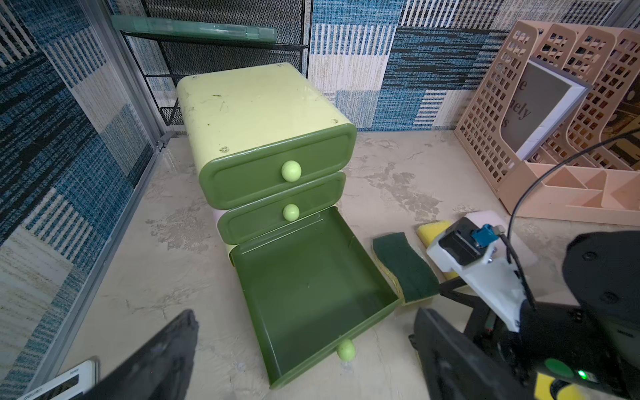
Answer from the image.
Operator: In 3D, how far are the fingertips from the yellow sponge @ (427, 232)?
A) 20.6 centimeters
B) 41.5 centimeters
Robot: B)
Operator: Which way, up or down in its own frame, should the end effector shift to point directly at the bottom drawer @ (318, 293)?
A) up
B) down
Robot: B)
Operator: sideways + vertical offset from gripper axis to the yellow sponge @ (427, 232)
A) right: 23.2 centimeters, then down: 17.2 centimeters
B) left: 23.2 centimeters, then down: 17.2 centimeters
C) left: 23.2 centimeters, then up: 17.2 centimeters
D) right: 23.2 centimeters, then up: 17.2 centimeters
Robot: A)
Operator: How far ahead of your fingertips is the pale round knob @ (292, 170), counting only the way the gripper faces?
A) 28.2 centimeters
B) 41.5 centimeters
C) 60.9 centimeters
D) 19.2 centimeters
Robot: D)
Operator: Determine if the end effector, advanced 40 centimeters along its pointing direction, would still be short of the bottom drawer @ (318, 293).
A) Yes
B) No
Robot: B)
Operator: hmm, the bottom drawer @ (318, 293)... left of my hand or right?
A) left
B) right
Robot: B)
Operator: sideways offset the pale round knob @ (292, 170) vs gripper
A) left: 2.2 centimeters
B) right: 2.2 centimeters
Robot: A)
